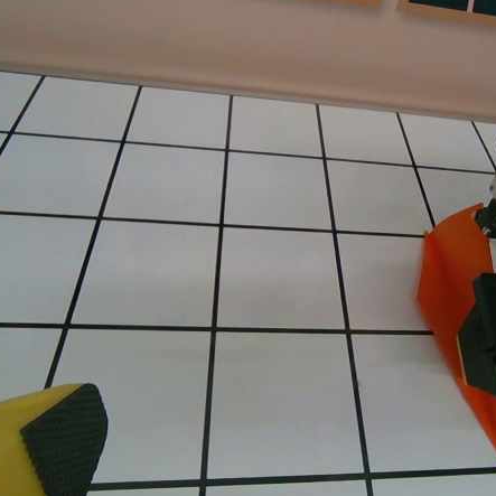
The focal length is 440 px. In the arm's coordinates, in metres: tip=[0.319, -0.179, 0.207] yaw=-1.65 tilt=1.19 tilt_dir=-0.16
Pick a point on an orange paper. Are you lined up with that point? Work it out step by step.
Orange paper: pixel (456, 255)
Spot straight below the gripper: below the picture
Offset right in the picture: about 0.161 m
Offset up in the picture: about 0.211 m
Picture right, in the arm's axes = (cos(yaw), sin(yaw)) = (cos(-1.65), sin(-1.65)) = (-0.079, -0.997)
Picture up, in the arm's axes = (-sin(yaw), cos(yaw)) = (0.997, -0.079)
Move = offset right * picture right + offset up * picture up = 0.161 * (-0.079, -0.997) + 0.211 * (0.997, -0.079) = (0.198, -0.177) m
New position = tip + move = (0.319, -0.179) + (0.198, -0.177) = (0.517, -0.356) m
Length of the move = sqrt(0.198^2 + (-0.177)^2) = 0.266 m
Lined up (within 0.02 m)? 0.266 >= 0.02, so no
